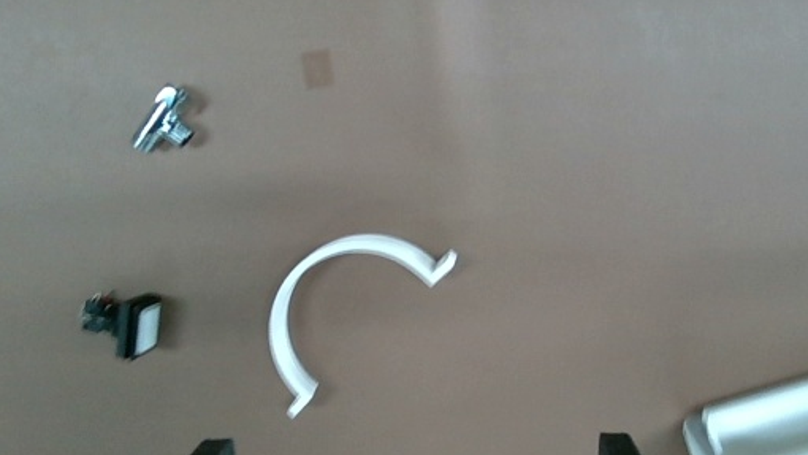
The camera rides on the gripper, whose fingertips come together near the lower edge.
<question>Suppose you drive the end effector forward by 70cm. Would you still come up short of the white curved clip at (279, 324)?</question>
<answer>No.</answer>
<question>The white curved clip at (279, 324) - right of the hand or not?</question>
<answer>No.</answer>
